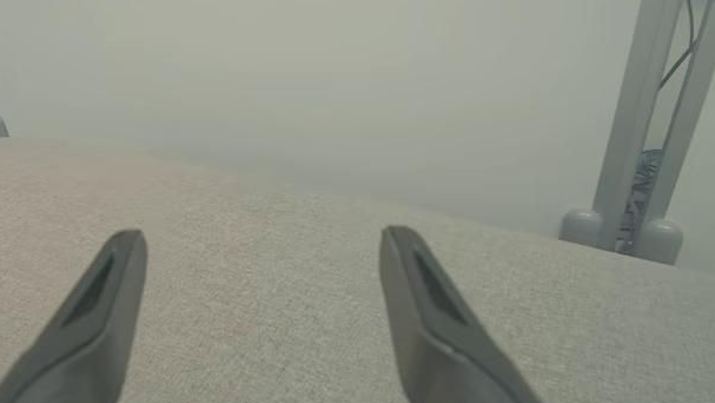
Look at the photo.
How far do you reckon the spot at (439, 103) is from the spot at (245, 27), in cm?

25.4 cm

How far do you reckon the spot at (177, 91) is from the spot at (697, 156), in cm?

61.6 cm

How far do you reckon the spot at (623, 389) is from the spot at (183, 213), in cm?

29.9 cm

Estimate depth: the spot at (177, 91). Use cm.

The depth is 79.3 cm.

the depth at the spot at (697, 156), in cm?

62.9 cm from the camera.

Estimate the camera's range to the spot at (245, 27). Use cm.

The spot at (245, 27) sits about 71.2 cm away.

